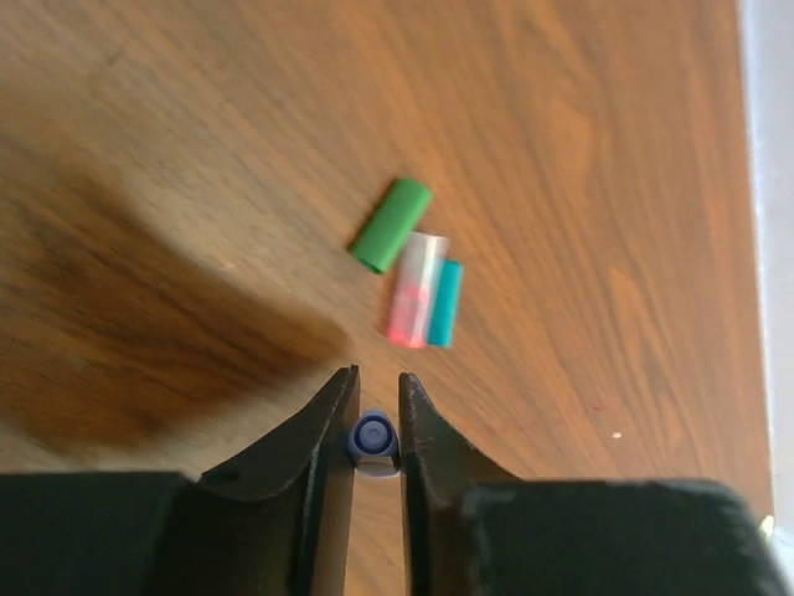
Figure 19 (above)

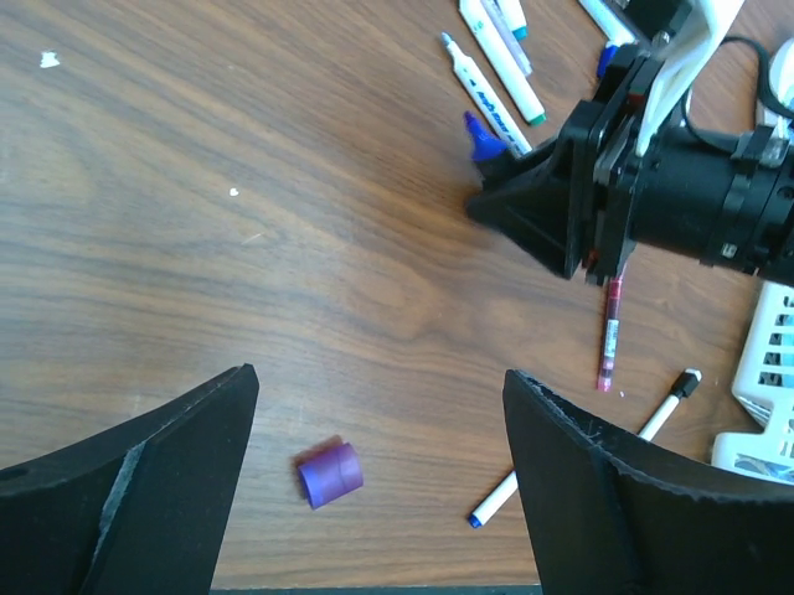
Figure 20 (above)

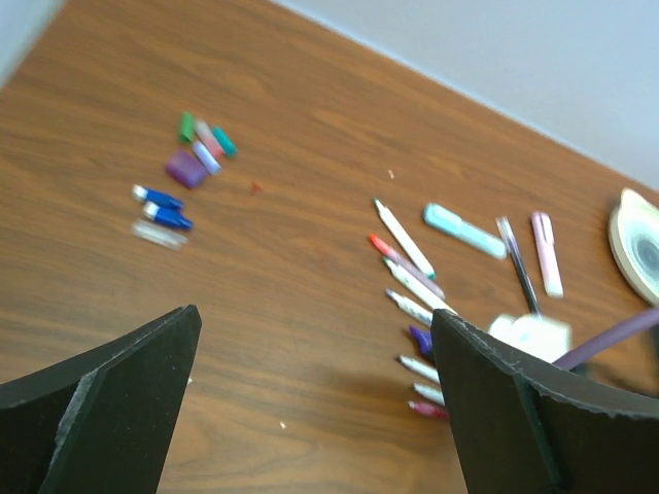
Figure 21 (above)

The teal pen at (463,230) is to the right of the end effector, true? Yes
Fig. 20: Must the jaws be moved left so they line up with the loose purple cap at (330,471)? Yes
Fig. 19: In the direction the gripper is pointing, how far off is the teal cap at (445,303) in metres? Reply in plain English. Roughly 0.032 m ahead of the tips.
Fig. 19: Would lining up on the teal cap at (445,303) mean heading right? Yes
